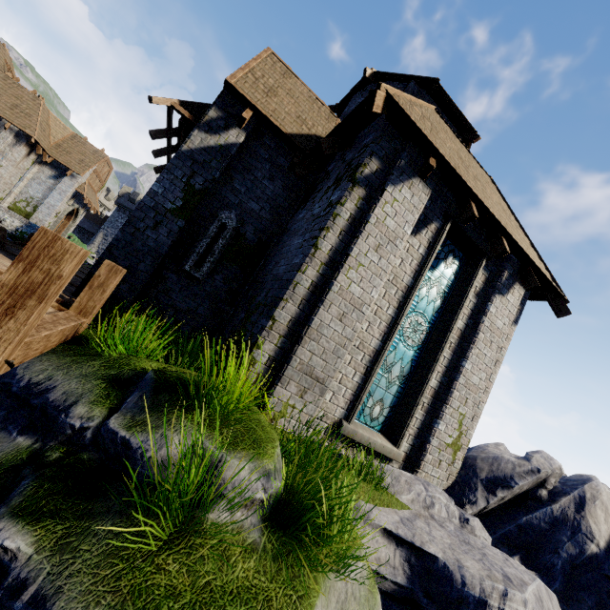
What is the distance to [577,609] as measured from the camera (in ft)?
18.8

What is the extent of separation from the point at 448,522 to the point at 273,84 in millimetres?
11014

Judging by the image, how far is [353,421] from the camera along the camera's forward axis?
5793 millimetres

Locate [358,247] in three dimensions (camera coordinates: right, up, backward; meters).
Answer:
(0.98, 1.05, -5.57)

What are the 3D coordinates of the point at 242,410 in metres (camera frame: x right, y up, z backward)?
(-0.75, -1.27, -3.68)

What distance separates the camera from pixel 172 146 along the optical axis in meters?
9.16

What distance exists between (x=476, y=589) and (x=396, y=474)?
6.45 feet

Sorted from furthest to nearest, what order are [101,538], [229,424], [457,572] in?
1. [457,572]
2. [229,424]
3. [101,538]

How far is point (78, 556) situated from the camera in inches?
85.5

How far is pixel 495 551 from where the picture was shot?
4.81 meters

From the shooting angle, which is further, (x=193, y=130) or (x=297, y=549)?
(x=193, y=130)

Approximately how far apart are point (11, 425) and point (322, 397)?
404cm

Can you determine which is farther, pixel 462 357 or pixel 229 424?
pixel 462 357

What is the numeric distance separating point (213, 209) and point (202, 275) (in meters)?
1.68

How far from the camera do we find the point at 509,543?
6629mm

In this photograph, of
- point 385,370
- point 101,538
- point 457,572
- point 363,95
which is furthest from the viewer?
point 363,95

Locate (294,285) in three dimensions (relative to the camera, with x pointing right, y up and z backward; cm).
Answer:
(-17, 34, -531)

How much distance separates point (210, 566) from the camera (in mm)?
2303

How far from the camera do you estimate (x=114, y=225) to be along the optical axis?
1855 inches

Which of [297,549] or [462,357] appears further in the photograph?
[462,357]

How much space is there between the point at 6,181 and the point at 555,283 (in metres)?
33.7

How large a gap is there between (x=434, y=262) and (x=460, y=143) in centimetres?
463

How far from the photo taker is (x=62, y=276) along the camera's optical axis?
8.58ft
